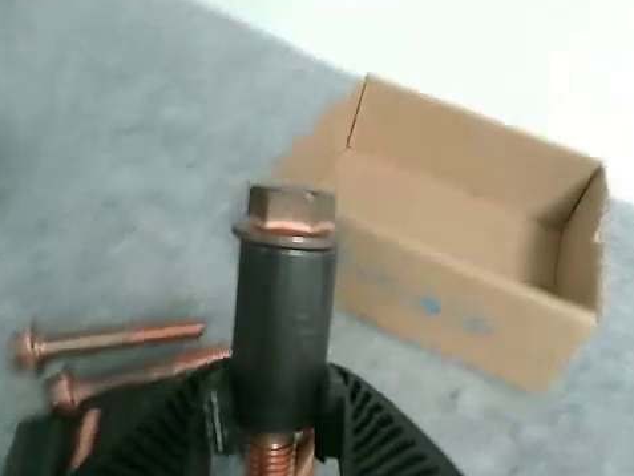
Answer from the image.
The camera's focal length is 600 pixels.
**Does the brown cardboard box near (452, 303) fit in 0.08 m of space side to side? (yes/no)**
no

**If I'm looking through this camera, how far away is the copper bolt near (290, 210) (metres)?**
About 0.102 m.

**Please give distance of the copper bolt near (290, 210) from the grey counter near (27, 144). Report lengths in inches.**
It's about 11.0 in.

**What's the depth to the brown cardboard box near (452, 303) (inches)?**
9.8 in from the camera.

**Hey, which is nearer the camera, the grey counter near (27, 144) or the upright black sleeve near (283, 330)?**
I'd say the upright black sleeve.

